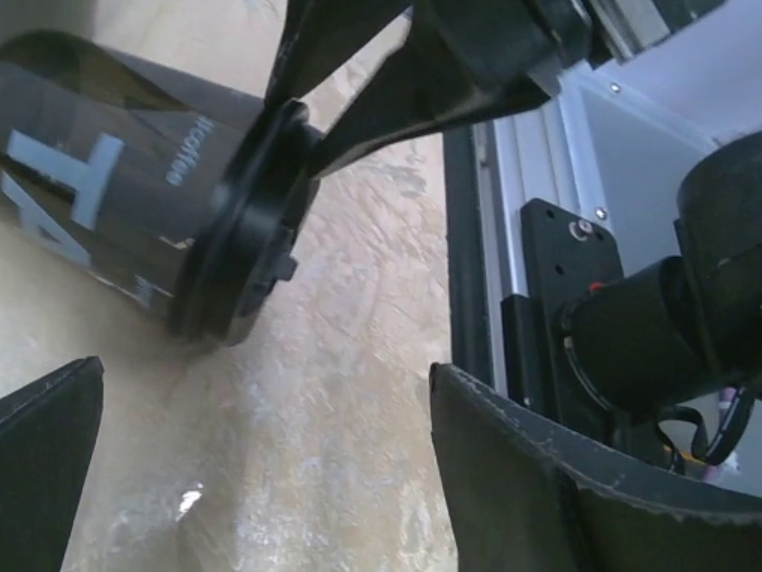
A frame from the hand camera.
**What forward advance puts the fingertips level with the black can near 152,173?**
Approximately 1.9 inches.

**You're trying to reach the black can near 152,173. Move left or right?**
Left.

